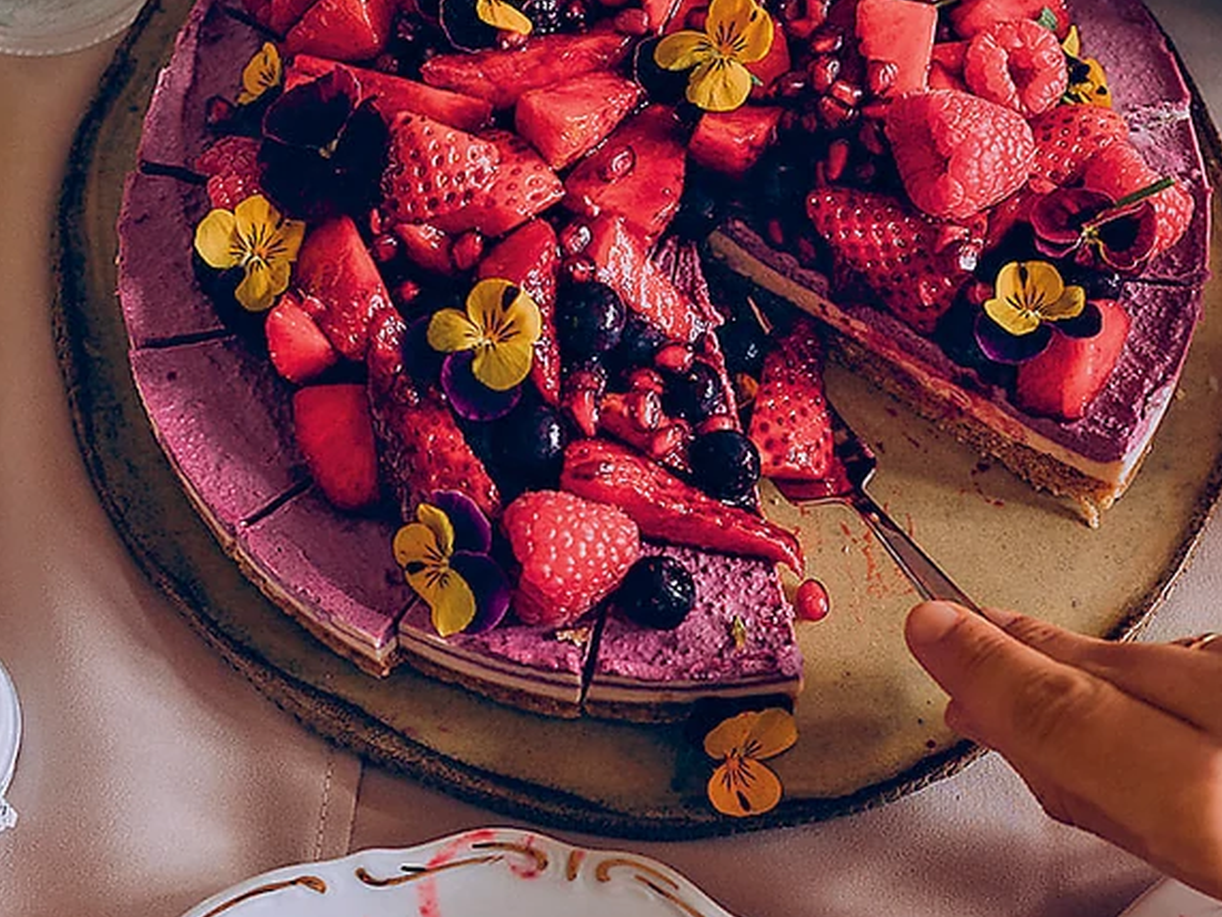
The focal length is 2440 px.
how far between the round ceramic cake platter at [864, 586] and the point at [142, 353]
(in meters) 0.193 m
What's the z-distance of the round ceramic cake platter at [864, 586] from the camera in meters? The camera is 0.619 m from the round ceramic cake platter at [864, 586].
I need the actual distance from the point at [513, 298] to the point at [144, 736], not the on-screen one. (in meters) Around 0.142 m.
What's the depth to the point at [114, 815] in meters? Somewhere near 0.597 m.
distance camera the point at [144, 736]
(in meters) It's roughly 0.606 m from the lens.
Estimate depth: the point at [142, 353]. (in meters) Roughly 0.619 m.
